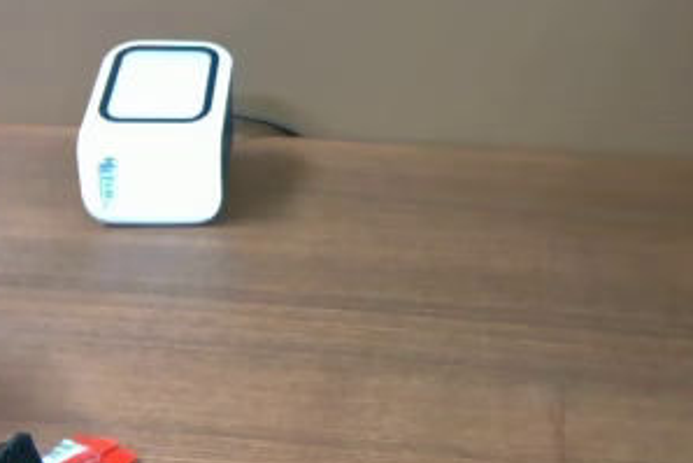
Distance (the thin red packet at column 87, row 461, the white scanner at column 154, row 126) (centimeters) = 23.2
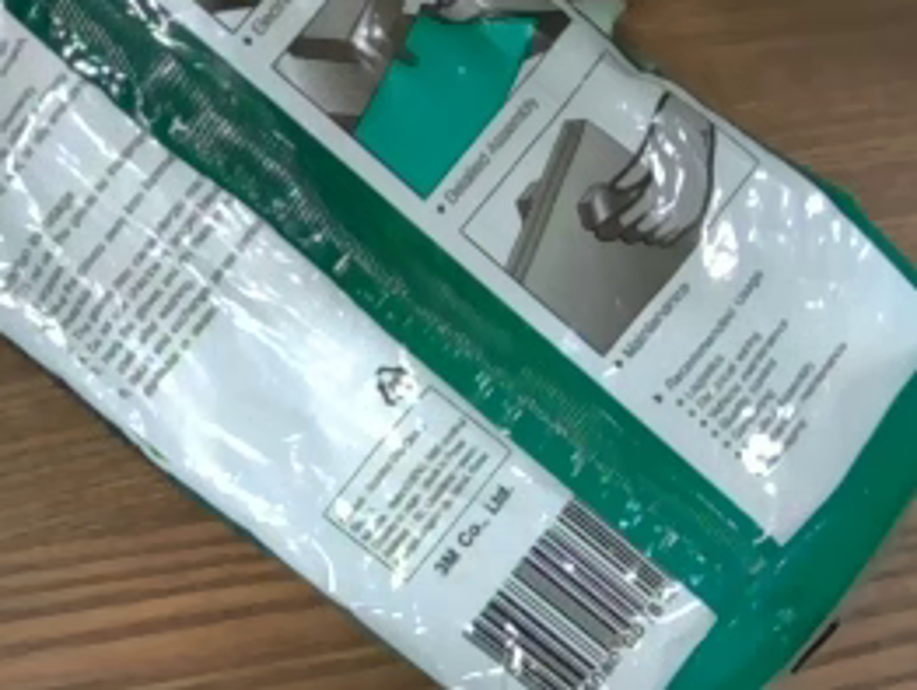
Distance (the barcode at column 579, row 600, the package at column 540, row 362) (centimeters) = 4.9
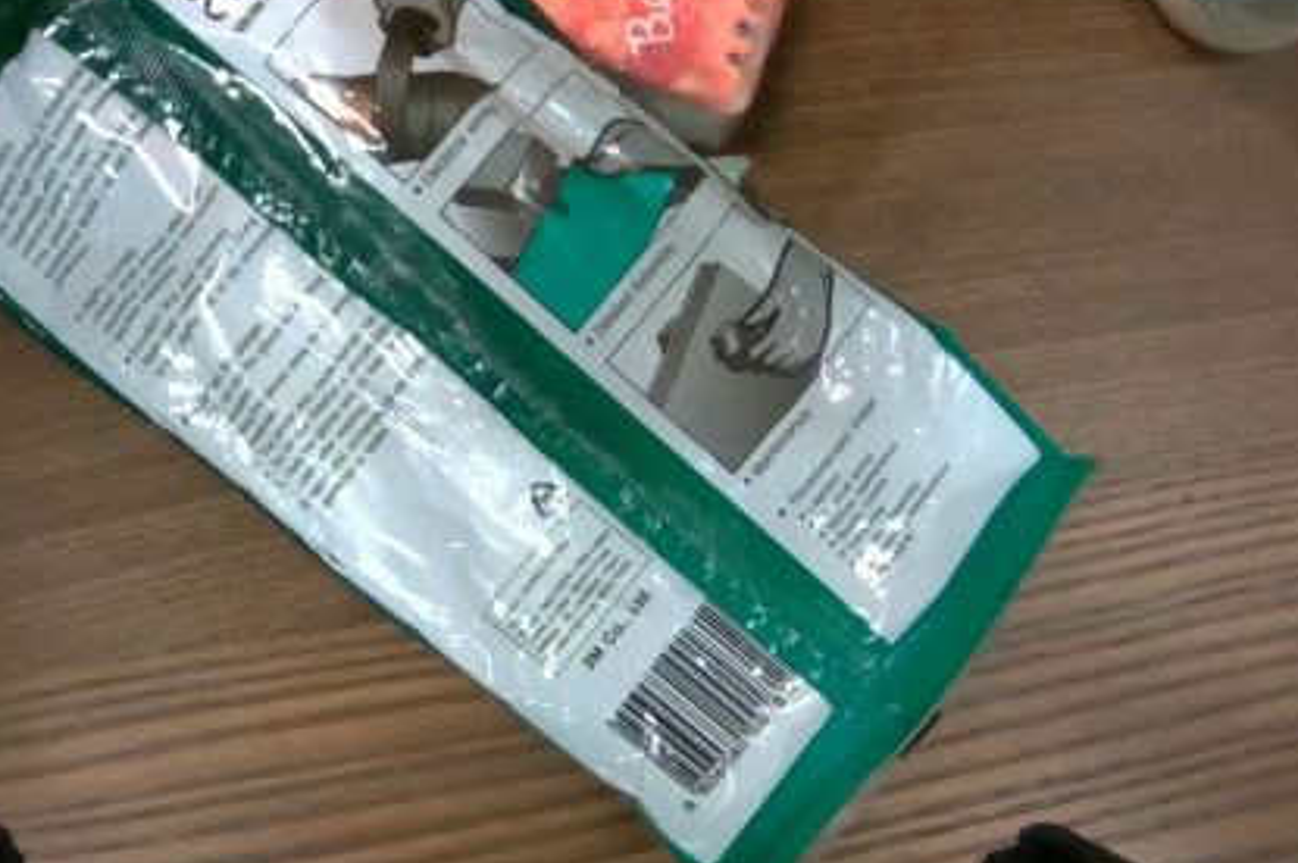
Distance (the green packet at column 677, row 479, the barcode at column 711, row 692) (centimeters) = 4.9
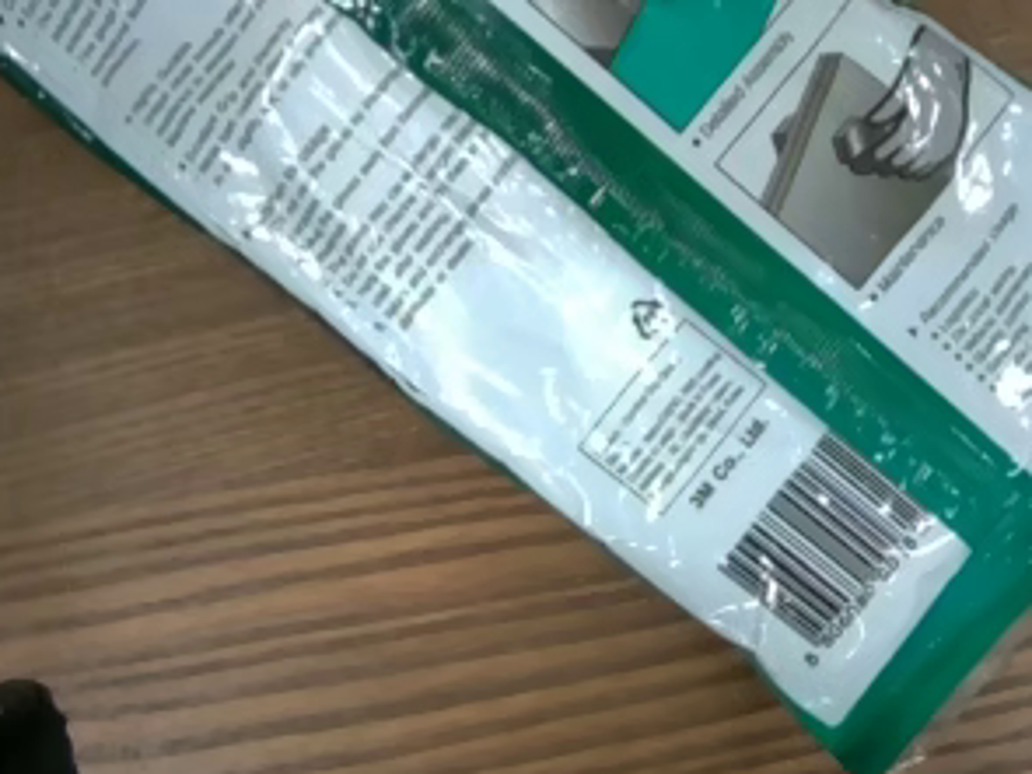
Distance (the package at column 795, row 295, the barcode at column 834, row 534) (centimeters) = 4.9
